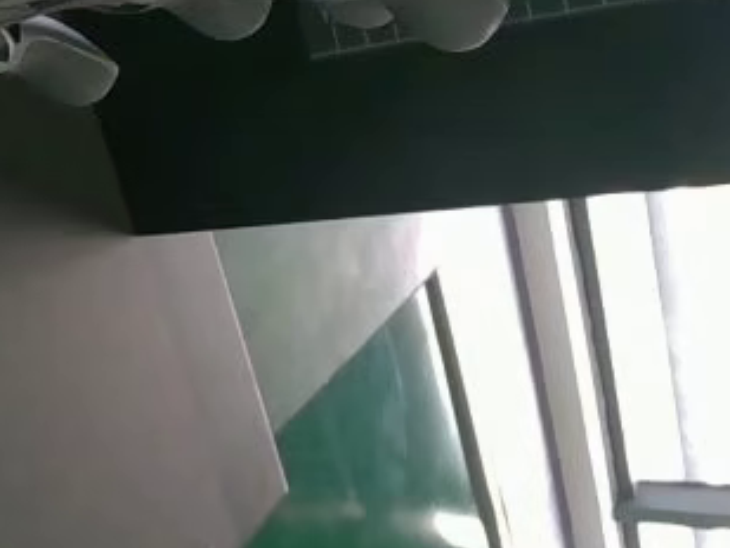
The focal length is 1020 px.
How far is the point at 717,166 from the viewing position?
0.910ft

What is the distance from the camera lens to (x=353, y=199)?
33.1 centimetres

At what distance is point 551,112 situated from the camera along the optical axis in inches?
11.42

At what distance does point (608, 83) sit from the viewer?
28.0 cm

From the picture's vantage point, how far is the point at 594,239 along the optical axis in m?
2.810

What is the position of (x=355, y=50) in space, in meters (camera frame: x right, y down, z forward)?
(-0.004, -0.067, 0.307)

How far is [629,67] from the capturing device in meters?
0.276

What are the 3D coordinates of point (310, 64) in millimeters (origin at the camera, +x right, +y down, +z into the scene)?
(-18, -64, 315)

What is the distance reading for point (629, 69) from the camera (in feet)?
0.907

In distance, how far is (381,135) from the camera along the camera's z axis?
0.315 m

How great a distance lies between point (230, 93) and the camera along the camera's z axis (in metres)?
0.331

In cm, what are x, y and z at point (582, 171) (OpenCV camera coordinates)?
(5.9, -2.9, 29.4)
